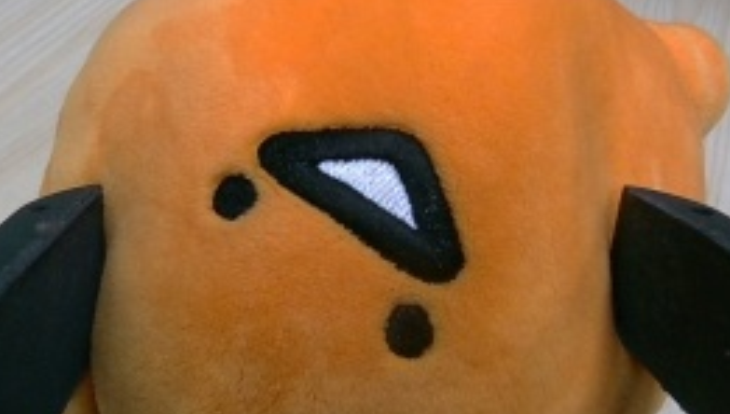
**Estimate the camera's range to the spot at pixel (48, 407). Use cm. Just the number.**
7.2

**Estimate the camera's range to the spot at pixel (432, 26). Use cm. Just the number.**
7.9

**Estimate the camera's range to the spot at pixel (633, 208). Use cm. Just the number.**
9.0

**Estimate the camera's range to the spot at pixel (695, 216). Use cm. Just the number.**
8.3

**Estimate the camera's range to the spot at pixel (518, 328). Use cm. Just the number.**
7.9

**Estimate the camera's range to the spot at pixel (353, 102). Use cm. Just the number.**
7.7

